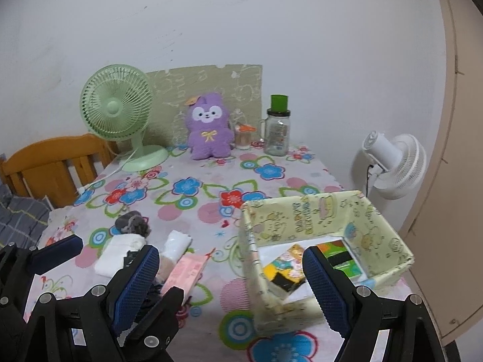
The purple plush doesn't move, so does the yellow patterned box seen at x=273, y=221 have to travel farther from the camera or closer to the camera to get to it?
farther
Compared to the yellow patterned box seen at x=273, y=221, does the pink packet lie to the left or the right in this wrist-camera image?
left
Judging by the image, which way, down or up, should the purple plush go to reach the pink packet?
down
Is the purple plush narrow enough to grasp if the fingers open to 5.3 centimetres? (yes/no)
No
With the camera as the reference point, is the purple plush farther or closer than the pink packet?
farther
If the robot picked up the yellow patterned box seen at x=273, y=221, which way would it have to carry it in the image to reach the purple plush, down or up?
up
